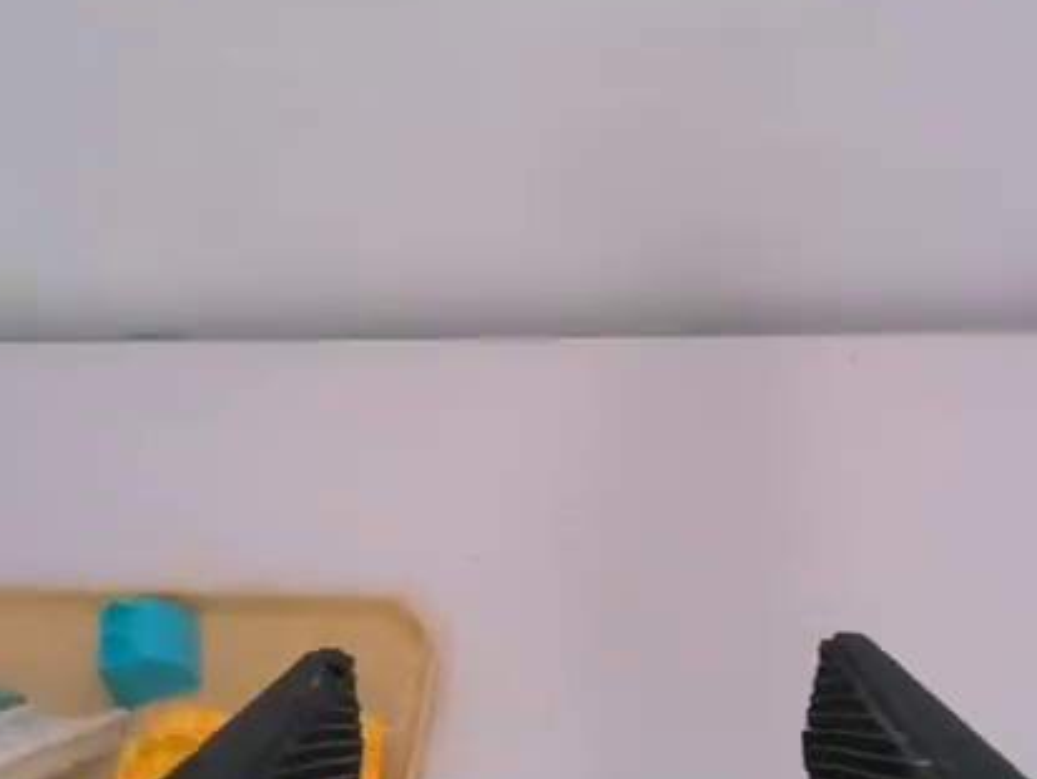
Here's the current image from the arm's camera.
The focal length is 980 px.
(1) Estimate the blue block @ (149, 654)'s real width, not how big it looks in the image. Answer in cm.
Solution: I'd put it at 4.0 cm.
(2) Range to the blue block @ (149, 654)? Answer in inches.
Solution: 15.3 in or so.
